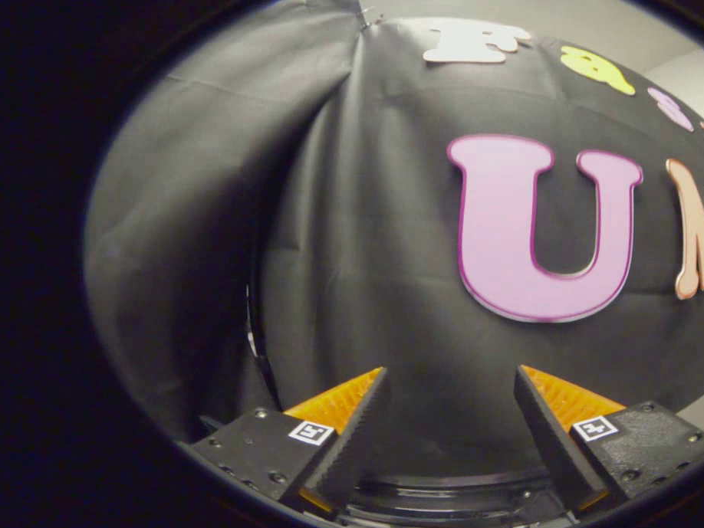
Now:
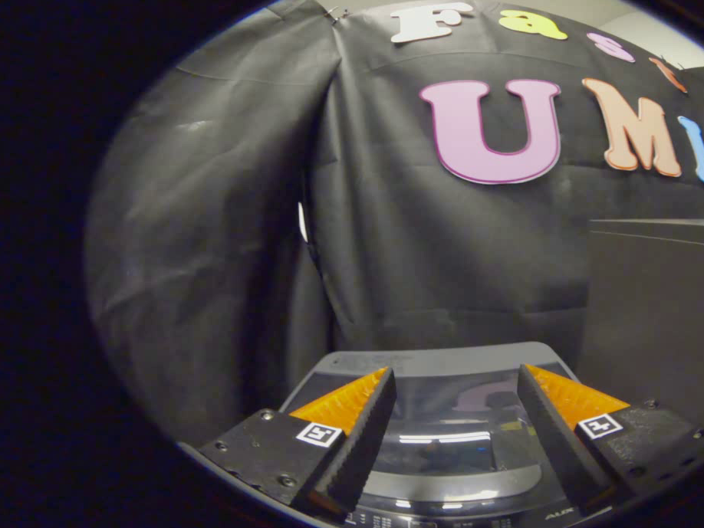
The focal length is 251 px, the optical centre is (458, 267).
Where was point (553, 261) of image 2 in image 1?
hidden
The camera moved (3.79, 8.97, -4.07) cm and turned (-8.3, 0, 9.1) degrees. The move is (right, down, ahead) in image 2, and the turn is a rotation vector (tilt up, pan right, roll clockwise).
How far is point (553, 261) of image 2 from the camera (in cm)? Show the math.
In image 1: hidden, so can't triangulate
Depth by eye ≈ 37.5 cm
